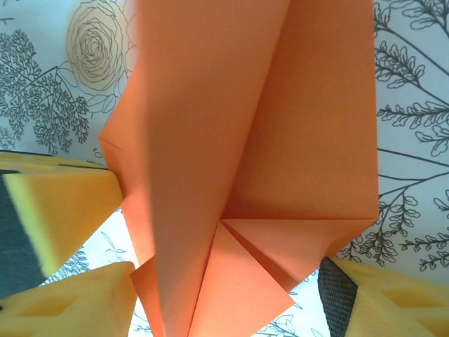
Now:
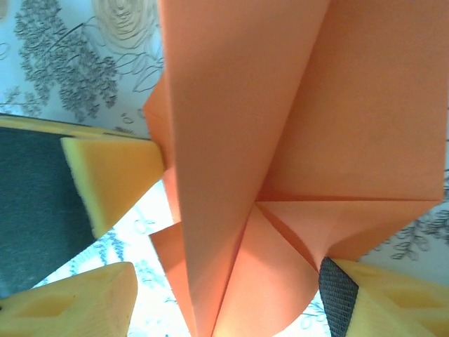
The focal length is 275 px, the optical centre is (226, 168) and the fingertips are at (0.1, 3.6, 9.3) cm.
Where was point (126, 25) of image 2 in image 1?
[97, 70]
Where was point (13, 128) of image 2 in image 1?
out of view
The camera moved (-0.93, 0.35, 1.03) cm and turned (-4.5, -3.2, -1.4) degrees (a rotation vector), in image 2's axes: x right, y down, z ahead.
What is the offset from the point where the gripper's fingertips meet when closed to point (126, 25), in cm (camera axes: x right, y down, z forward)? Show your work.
Match in image 1: (97, 70)
Lens distortion: small
With the camera's turn undone = (97, 70) rotated by (4.5, 3.2, 1.4) degrees = (114, 45)
Parallax in y = 45 - 25 = 20 px
Pixels from centre = 45 - 168 = -123 px
Depth = (focal length * move down - pixels from centre * move ahead) / parallax = (275 * 0.35 - (-123) * 1.03) / 20 = (96.25 - (-126.69)) / 20 = 222.94 / 20 = 11.1 cm
Right of the camera = (x - centre x) * depth / focal length = (126 - 226) * 11.1 / 275 = -4.0 cm
Down from the camera = (y - centre y) * depth / focal length = (25 - 168) * 11.1 / 275 = -5.8 cm
Offset = (right, down, depth) - fingertips = (-4.0, -5.8, 11.1) - (0.1, 3.6, 9.3) = (-4.1, -9.4, 1.8) cm
Would the fingertips close on that exact spot? no
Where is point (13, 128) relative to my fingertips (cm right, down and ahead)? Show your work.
Match in image 1: out of view, so can't triangulate
Estimated depth: about 7.8 cm
Right of the camera = (x - centre x) * depth / focal length = (13 - 226) * 7.8 / 275 = -6.0 cm
Down from the camera = (y - centre y) * depth / focal length = (128 - 168) * 7.8 / 275 = -1.1 cm
Offset = (right, down, depth) - fingertips = (-6.0, -1.1, 7.8) - (0.1, 3.6, 9.3) = (-6.1, -4.7, -1.5) cm
Would the fingertips close on that exact spot? no
